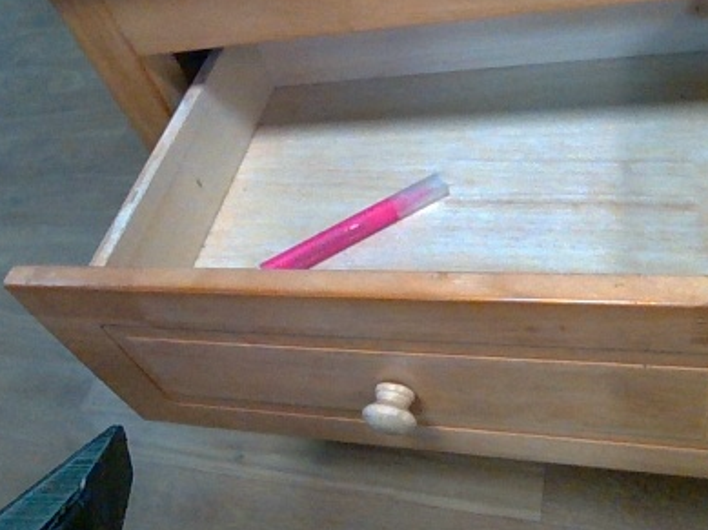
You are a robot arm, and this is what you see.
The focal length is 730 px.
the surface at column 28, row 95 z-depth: 1352 millimetres
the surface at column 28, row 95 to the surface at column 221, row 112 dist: 1017 millimetres
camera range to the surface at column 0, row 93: 1386 millimetres
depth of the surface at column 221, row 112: 501 millimetres
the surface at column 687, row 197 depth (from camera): 401 millimetres
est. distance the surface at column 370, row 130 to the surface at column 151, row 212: 170 millimetres
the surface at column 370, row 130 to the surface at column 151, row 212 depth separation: 86 millimetres
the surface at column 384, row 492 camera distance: 662 millimetres
